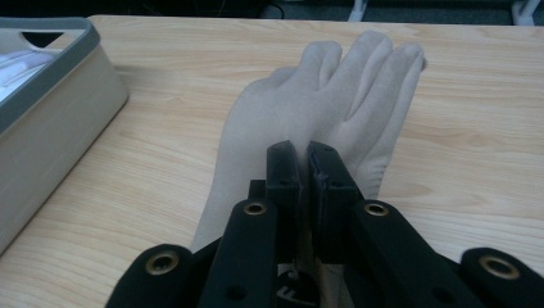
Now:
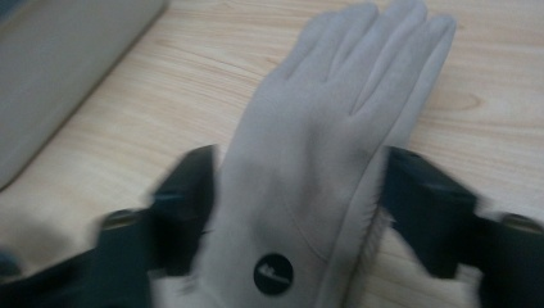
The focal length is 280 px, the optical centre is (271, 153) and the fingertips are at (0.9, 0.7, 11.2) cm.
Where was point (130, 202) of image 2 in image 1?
[107, 281]
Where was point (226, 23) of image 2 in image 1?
[180, 117]
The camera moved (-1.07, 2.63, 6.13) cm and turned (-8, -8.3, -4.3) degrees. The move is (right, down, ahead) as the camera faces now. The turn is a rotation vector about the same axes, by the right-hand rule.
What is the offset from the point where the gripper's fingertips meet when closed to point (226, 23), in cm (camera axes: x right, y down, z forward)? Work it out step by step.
Same point in image 1: (180, 117)
Lens distortion: small
Without the rotation = (180, 117) rotated by (8, 8.3, 4.3) degrees = (226, 73)
Disparity in y = 73 - 23 = 50 px
Pixels from centre = 73 - 153 = -80 px
Depth = (focal length * move down - pixels from centre * move ahead) / disparity = (280 * 2.63 - (-80) * 6.13) / 50 = (736.4 - (-490.4)) / 50 = 1226.8 / 50 = 24.5 cm
Right of the camera = (x - centre x) * depth / focal length = (226 - 271) * 24.5 / 280 = -3.9 cm
Down from the camera = (y - centre y) * depth / focal length = (23 - 153) * 24.5 / 280 = -11.4 cm
From the fingertips = (right, down, depth) - fingertips = (-3.9, -11.4, 24.5) - (0.9, 0.7, 11.2) = (-4.8, -12.1, 13.3) cm
Would closing now pinch that exact spot? no
